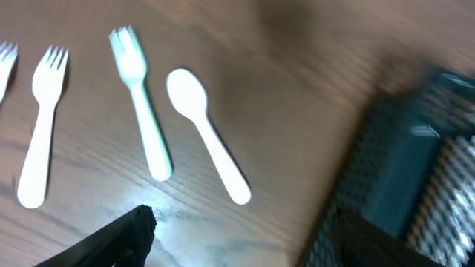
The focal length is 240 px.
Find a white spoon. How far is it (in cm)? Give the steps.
Location: (187, 93)
Endpoints: (175, 70), (242, 204)
Span in the image = √((242 − 175)² + (204 − 70)²) = 150 px
Actual span ≈ 16.4 cm
Depth = focal length × actual span ÷ span in the image = 240 × 16.4 ÷ 150 = 26.2 cm
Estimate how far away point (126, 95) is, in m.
0.256
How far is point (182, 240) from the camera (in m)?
0.265
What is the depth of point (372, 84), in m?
0.293
